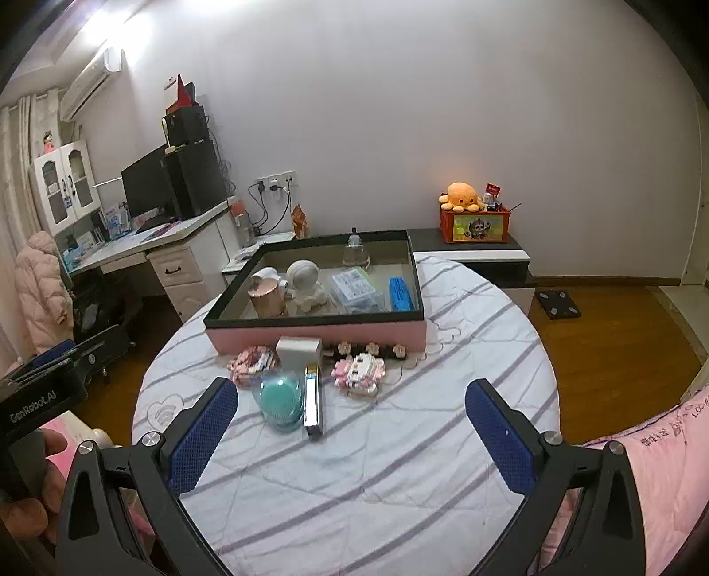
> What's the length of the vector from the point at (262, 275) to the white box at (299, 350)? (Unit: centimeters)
16 cm.
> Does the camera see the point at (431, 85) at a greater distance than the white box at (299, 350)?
Yes.
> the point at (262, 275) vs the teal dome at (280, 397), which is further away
The point at (262, 275).
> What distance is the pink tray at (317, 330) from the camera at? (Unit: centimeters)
31 cm.
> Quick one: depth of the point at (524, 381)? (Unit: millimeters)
241 mm.
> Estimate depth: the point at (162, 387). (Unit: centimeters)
30 cm.
